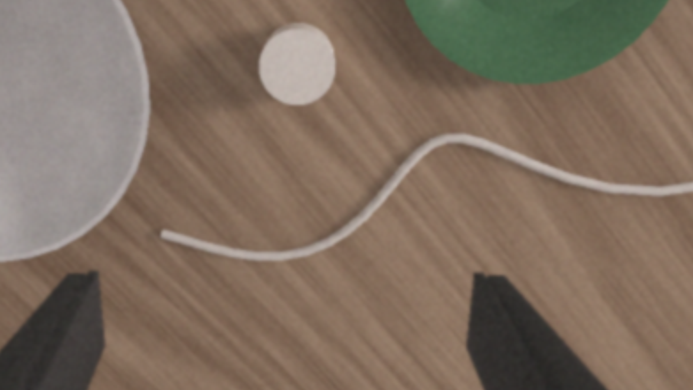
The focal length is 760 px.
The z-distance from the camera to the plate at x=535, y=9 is 40.5 cm.
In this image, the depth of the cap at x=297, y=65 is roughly 38.8 cm.
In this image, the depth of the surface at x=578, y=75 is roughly 42.2 cm.
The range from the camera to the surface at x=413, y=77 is 41.8 cm.
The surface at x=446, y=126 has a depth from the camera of 42.8 cm.
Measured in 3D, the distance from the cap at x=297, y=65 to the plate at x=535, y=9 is 12.8 cm.
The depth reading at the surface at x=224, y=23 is 40.4 cm.
